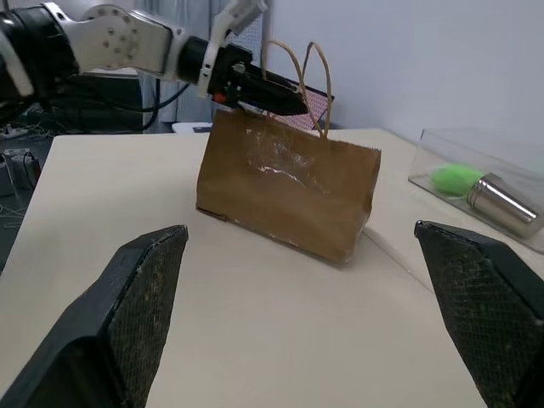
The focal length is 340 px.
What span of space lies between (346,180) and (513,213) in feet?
0.93

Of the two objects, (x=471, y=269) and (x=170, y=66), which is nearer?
(x=471, y=269)

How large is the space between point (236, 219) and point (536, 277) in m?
0.34

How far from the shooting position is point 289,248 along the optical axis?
1.218 feet

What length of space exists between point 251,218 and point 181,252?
0.29 m

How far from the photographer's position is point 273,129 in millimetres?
365

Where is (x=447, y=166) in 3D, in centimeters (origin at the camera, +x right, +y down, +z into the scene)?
(29.3, -6.1, 54.2)

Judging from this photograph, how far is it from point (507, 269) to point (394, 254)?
33.7cm

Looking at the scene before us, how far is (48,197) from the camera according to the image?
410 millimetres

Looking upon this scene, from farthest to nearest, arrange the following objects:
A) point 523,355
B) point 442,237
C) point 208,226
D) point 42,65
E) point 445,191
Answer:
point 445,191, point 208,226, point 42,65, point 442,237, point 523,355

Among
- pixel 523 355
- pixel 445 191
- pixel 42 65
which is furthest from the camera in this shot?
pixel 445 191

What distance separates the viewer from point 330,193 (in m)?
0.35

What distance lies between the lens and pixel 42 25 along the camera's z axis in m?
0.27

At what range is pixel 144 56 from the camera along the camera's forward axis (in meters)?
0.33

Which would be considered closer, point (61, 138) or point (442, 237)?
point (442, 237)

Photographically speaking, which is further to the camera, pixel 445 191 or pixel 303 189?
pixel 445 191

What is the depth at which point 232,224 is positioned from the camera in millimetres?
398

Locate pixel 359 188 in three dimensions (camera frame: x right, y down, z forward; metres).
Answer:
(0.094, -0.016, 0.340)

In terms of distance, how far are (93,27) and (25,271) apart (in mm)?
226

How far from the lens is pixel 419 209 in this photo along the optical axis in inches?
19.51

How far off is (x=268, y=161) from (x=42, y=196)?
0.937ft

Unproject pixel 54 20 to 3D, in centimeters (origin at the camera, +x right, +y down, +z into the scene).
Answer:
(-17.7, -15.2, 27.4)

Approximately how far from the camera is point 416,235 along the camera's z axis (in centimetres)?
10.3
